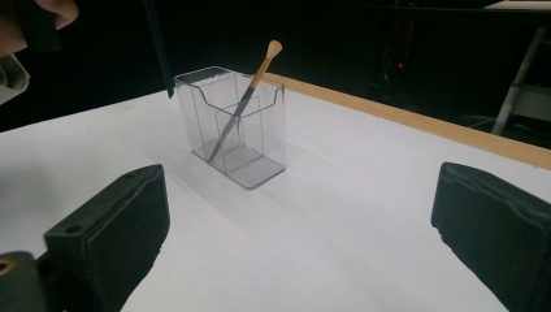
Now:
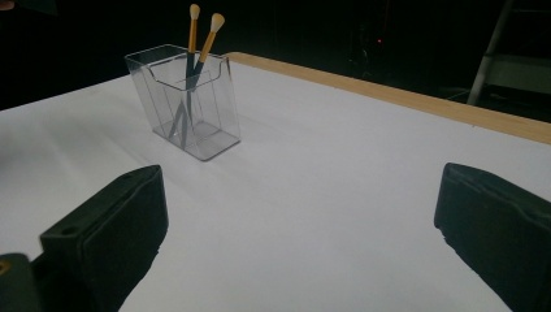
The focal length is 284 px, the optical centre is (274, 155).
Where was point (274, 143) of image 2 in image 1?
[320, 173]
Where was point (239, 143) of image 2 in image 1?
[284, 172]
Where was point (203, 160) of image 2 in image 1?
[248, 188]
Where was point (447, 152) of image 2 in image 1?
hidden
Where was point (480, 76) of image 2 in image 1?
[506, 105]
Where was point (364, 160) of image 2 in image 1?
[419, 198]
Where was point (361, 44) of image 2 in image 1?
[383, 68]
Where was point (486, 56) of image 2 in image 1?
[513, 86]
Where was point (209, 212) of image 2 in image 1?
[260, 247]
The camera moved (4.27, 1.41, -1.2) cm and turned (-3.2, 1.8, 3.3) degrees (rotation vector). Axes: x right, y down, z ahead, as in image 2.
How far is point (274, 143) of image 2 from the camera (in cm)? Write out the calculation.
Match in image 1: (320, 173)
Lens distortion: small
Without the rotation = (320, 173) rotated by (3.2, -1.8, -3.3) degrees = (311, 155)
Shift in x = 311 - 274 = 37 px
Pixels from centre = 311 - 274 = 37 px
Depth = (focal length · move right - pixels from centre · move ahead) / shift = (284 · 4.27 - 37 · (-1.2)) / 37 = (1212.68 - (-44.4)) / 37 = 1257.08 / 37 = 34.0 cm
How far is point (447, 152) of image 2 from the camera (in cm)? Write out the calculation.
Match in image 1: hidden, so can't triangulate
Estimated depth ≈ 30.3 cm
